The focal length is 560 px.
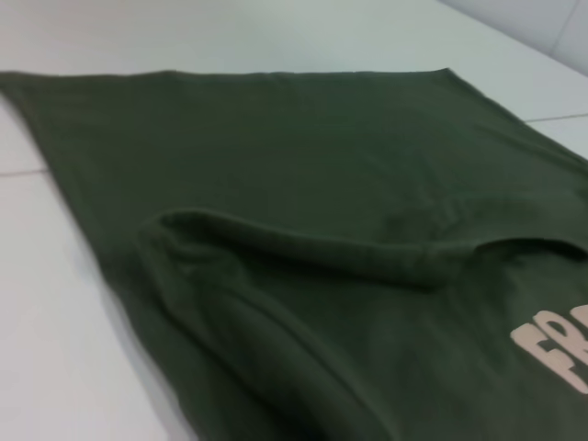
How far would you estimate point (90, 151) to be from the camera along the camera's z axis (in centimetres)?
37.0

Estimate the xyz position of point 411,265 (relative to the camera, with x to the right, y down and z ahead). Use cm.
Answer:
(7.4, 2.5, 33.7)

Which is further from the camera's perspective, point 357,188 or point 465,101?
point 465,101

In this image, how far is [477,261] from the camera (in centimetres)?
37.8

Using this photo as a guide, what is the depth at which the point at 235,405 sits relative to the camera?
24.3cm

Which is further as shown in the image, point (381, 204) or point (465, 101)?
point (465, 101)

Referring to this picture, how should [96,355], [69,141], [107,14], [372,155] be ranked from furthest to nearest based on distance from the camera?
[107,14] → [372,155] → [69,141] → [96,355]

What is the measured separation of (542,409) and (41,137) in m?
0.336

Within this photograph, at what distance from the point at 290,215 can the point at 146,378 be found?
156mm

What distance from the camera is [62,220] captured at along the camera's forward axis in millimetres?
315

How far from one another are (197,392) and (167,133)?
22.6cm

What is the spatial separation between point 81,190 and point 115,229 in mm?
40

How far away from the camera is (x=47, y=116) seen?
15.40 inches

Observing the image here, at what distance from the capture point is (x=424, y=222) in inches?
15.95

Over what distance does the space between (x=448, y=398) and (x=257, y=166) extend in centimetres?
21.2

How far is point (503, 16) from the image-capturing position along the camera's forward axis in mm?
1019

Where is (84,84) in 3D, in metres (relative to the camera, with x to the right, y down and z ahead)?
(-0.159, -0.110, 0.443)

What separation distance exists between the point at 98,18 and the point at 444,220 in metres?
0.399

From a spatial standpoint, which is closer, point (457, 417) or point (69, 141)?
point (457, 417)

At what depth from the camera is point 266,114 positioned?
19.02 inches

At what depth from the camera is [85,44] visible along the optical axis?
51.1 cm

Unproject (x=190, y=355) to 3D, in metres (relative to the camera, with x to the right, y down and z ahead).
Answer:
(-0.044, 0.060, 0.258)

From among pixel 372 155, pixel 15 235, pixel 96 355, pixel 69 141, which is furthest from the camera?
pixel 372 155
